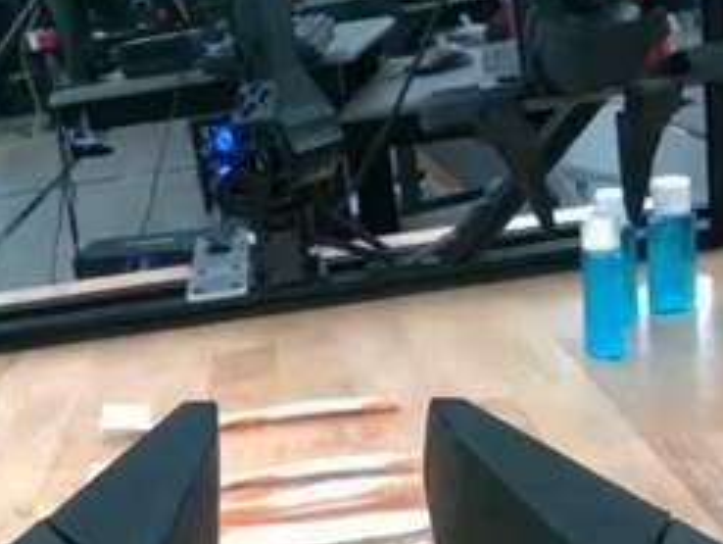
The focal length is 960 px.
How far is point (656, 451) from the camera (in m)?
0.48
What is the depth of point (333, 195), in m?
0.78
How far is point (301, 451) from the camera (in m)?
0.54
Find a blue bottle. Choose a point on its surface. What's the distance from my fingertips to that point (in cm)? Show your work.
Where the fingertips would meet: pixel (316, 432), depth ~ 11.0 cm
Blue bottle: pixel (674, 222), depth ~ 62.9 cm
Forward = object depth - fingertip depth = 62.9 - 11.0 = 51.9 cm
Right of the fingertips ~ 28.6 cm
Down from the fingertips ~ -4.8 cm
Total distance = sqrt(forward**2 + right**2 + down**2) = sqrt(51.9**2 + 28.6**2 + (-4.8)**2) = 59.5 cm
